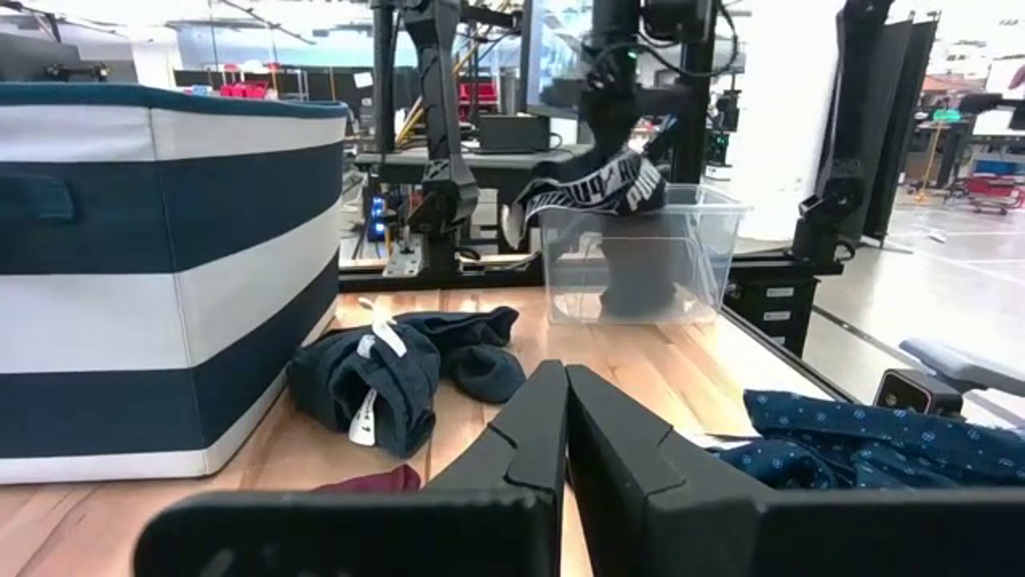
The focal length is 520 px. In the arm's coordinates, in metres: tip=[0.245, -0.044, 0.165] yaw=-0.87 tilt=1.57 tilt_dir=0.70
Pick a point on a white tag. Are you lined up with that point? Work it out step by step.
White tag: pixel (361, 427)
Spot straight below the gripper: below the image
Gap right in the image ≈ -0.140 m
Gap up in the image ≈ 0.274 m
Image right, in the arm's axes = (cos(yaw), sin(yaw)) = (cos(-0.87), sin(-0.87)) = (0.645, -0.764)
Image up, in the arm's axes = (-sin(yaw), cos(yaw)) = (0.764, 0.645)
Move = gap right × image right + gap up × image up = -0.140 × (0.645, -0.764) + 0.274 × (0.764, 0.645) = (0.119, 0.284) m
New position = tip + move = (0.245, -0.044) + (0.119, 0.284) = (0.364, 0.240) m
Distance to move = √(0.119² + 0.284²) = 0.308 m
Lined up (within 0.02 m)? 0.308 ≥ 0.02, so no
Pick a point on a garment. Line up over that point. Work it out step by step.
Garment: pixel (835, 446)
Spot straight below the gripper: below the image
Gap right in the image ≈ 0.214 m
Gap up in the image ≈ 0.204 m
Image right, in the arm's axes = (cos(yaw), sin(yaw)) = (cos(-0.87), sin(-0.87)) = (0.645, -0.764)
Image up, in the arm's axes = (-sin(yaw), cos(yaw)) = (0.764, 0.645)
Move = gap right × image right + gap up × image up = 0.214 × (0.645, -0.764) + 0.204 × (0.764, 0.645) = (0.294, -0.032) m
New position = tip + move = (0.245, -0.044) + (0.294, -0.032) = (0.539, -0.076) m
Distance to move = √(0.294² + (-0.032)²) = 0.296 m
Already lined up (within 0.02 m)? 0.296 ≥ 0.02, so no
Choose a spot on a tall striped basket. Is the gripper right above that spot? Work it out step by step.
Tall striped basket: pixel (172, 189)
Spot straight below the gripper: below the image
Gap right in the image ≈ -0.227 m
Gap up in the image ≈ 0.230 m
Image right, in the arm's axes = (cos(yaw), sin(yaw)) = (cos(-0.87), sin(-0.87)) = (0.645, -0.764)
Image up, in the arm's axes = (-sin(yaw), cos(yaw)) = (0.764, 0.645)
Move = gap right × image right + gap up × image up = -0.227 × (0.645, -0.764) + 0.230 × (0.764, 0.645) = (0.029, 0.322) m
New position = tip + move = (0.245, -0.044) + (0.029, 0.322) = (0.274, 0.278) m
Distance to move = √(0.029² + 0.322²) = 0.323 m
Lined up (within 0.02 m)? 0.323 ≥ 0.02, so no
